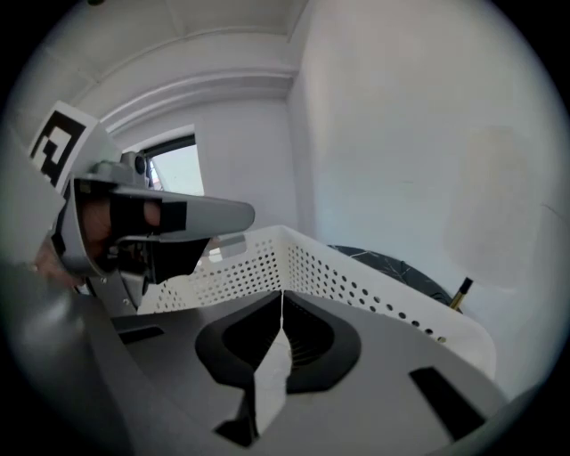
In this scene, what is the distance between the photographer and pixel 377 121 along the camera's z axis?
1.265 feet

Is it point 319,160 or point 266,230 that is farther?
point 319,160

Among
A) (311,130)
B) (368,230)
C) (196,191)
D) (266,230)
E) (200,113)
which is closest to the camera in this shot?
(266,230)

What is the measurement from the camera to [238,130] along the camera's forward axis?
1.232 m

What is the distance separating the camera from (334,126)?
0.638 metres

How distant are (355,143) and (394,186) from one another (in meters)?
0.287

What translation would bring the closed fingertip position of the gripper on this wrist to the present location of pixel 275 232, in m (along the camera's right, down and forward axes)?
(-0.014, -0.041, 0.195)

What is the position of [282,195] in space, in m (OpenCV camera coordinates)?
(-0.026, -0.387, 1.588)

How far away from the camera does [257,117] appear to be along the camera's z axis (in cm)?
122.5

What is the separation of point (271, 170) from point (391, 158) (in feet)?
4.167

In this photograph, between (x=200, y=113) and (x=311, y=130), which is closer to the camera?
(x=311, y=130)

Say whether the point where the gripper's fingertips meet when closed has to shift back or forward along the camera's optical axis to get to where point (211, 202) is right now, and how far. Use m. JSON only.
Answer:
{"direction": "back", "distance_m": 0.021}

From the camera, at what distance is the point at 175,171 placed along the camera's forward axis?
4.658ft

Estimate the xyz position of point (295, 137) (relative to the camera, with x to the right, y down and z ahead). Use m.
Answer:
(0.106, -0.924, 1.227)

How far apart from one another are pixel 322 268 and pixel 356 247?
60.8 centimetres

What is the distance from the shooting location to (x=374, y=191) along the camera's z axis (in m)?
0.514

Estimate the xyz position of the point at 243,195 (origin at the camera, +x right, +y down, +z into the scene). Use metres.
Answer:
(-0.473, -0.369, 1.481)

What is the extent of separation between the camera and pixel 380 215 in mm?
505

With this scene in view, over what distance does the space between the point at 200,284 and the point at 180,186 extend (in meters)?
1.890

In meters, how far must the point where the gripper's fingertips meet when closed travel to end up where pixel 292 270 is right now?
0.201

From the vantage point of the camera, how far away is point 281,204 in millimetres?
1621

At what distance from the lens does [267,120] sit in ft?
4.141

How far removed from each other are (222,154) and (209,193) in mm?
457

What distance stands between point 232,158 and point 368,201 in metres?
1.375

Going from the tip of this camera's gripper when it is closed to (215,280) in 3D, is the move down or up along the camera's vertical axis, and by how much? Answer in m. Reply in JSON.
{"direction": "down", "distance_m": 0.059}

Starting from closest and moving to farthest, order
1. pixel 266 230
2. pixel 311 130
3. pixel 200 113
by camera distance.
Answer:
pixel 266 230, pixel 311 130, pixel 200 113

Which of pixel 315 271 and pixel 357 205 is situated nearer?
pixel 315 271
